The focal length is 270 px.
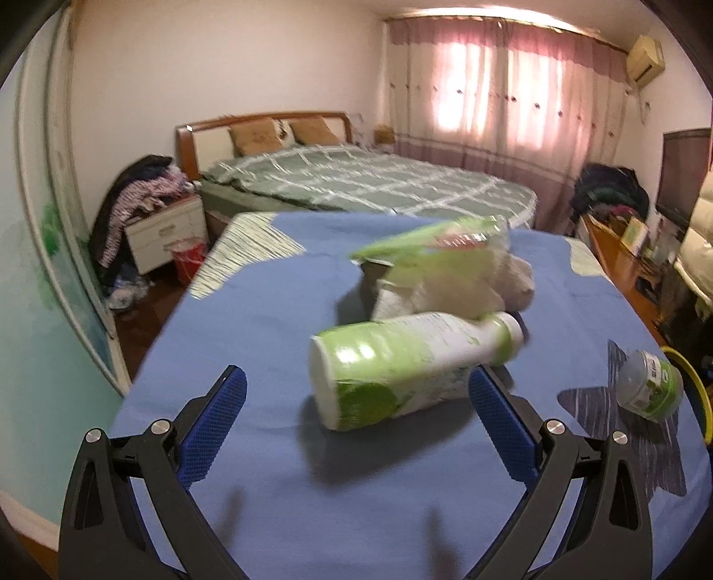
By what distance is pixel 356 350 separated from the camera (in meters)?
0.136

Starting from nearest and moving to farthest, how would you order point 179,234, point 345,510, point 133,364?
point 345,510 → point 133,364 → point 179,234

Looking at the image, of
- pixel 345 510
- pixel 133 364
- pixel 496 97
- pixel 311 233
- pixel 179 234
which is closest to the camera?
pixel 345 510

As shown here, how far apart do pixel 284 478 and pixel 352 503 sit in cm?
4.1

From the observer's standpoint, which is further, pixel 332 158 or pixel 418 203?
pixel 332 158

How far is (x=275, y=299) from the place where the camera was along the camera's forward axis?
0.857ft

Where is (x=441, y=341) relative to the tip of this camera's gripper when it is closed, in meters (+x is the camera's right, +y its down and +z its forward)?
(0.051, -0.008, 0.019)

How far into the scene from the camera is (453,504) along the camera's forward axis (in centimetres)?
11.3

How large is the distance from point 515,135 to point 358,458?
127.19 inches

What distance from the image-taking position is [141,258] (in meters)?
1.403

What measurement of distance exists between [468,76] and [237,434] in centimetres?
352.1

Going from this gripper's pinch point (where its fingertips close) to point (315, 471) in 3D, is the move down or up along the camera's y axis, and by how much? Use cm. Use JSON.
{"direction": "down", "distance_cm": 6.7}

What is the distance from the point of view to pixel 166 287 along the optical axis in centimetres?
157.3

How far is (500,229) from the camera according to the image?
0.203 m

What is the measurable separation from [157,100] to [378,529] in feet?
8.115

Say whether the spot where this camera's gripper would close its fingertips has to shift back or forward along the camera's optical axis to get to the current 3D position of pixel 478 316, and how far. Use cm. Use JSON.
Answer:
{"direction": "forward", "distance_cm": 5.1}

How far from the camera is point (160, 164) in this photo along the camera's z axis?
1.351 m

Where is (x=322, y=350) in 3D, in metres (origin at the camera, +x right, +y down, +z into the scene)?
(-0.016, 0.029, 0.136)

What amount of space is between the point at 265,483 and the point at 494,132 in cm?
328.8

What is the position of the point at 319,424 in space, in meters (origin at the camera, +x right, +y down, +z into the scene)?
(-0.022, 0.082, 0.159)

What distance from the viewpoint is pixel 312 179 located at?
149.5 cm

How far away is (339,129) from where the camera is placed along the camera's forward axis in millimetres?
2688

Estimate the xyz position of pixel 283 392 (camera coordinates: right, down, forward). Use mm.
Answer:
(-48, 68, 177)

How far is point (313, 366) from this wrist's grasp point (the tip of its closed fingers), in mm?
30

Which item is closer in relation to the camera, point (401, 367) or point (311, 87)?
point (401, 367)

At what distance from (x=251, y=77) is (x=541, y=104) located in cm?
286.9

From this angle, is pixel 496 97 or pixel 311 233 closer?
pixel 311 233
